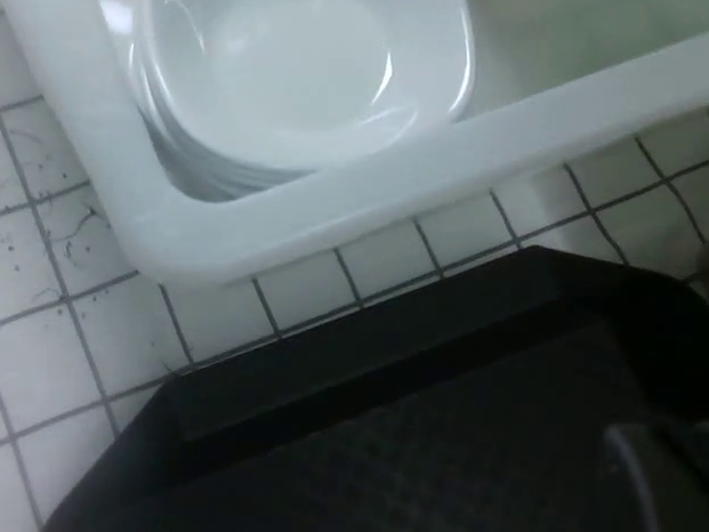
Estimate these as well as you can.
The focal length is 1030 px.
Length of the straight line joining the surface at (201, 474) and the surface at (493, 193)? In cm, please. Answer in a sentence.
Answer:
The surface at (201, 474) and the surface at (493, 193) sit about 18.3cm from each other.
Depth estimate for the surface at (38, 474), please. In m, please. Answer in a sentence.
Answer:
The range from the camera to the surface at (38, 474) is 0.414m.
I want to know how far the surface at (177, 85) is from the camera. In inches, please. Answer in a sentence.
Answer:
The depth of the surface at (177, 85) is 15.3in.
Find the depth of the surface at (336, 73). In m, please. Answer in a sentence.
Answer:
The estimated depth of the surface at (336, 73) from the camera is 0.405m.
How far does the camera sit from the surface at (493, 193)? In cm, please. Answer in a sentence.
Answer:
The range from the camera to the surface at (493, 193) is 48.0cm.
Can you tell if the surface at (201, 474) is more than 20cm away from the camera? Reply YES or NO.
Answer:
YES
